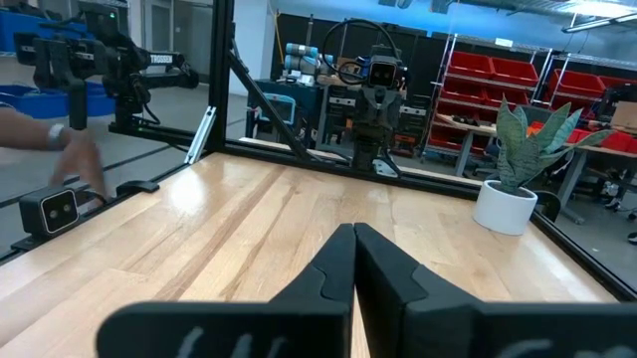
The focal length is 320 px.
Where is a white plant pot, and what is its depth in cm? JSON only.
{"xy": [503, 210], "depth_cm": 56.7}
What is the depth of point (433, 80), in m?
3.915
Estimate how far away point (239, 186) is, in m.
0.598
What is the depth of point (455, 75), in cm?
373.5
